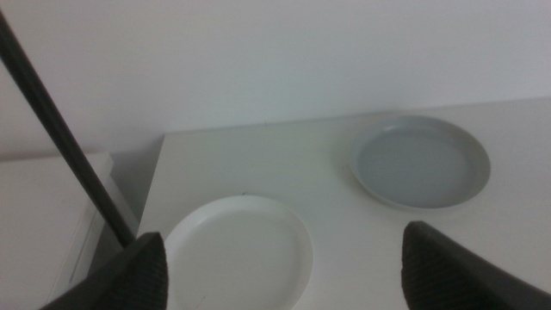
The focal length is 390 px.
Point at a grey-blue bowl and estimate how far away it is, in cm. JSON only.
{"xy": [420, 162], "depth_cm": 56.4}
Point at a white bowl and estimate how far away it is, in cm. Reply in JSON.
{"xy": [237, 253], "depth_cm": 48.4}
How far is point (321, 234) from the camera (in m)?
0.49
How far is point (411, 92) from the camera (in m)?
0.63
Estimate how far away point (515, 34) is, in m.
0.56
